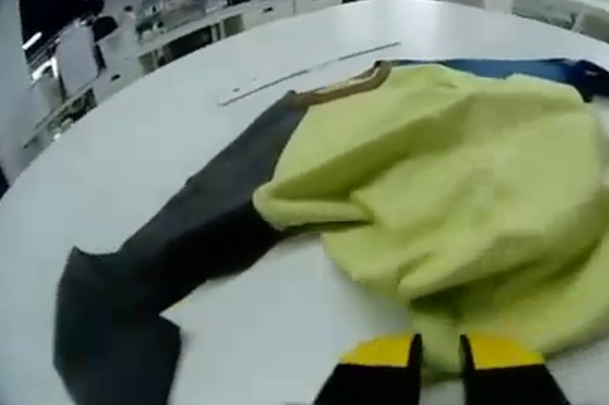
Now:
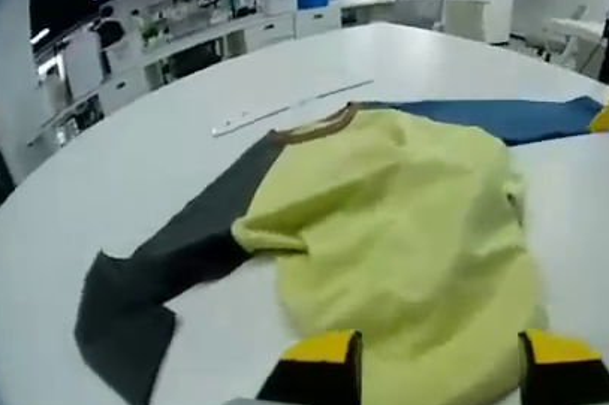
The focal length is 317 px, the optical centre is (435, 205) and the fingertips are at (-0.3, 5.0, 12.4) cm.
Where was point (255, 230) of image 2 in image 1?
[285, 200]
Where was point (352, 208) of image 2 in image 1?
[415, 159]
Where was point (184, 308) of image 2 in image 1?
[192, 317]
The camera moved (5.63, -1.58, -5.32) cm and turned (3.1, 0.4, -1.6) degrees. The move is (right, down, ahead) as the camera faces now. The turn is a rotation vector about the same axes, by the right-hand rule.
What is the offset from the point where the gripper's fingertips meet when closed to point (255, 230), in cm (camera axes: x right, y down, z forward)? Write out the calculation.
In image 1: (285, 200)
Lens distortion: too large to triangulate
Depth by eye ≈ 22.4 cm
Right of the camera ≈ -14.5 cm
Down from the camera ≈ 2.1 cm
From the fingertips = (right, down, depth) − fingertips = (-14.5, 2.1, 22.4) − (-0.3, 5.0, 12.4) = (-14.2, -2.9, 10.0) cm
Between the fingers? no
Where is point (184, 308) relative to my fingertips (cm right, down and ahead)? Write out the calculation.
In image 1: (192, 317)
Lens distortion: too large to triangulate
Depth by eye ≈ 17.7 cm
Right of the camera ≈ -19.4 cm
Down from the camera ≈ 8.0 cm
From the fingertips = (right, down, depth) − fingertips = (-19.4, 8.0, 17.7) − (-0.3, 5.0, 12.4) = (-19.1, 3.0, 5.3) cm
Between the fingers? no
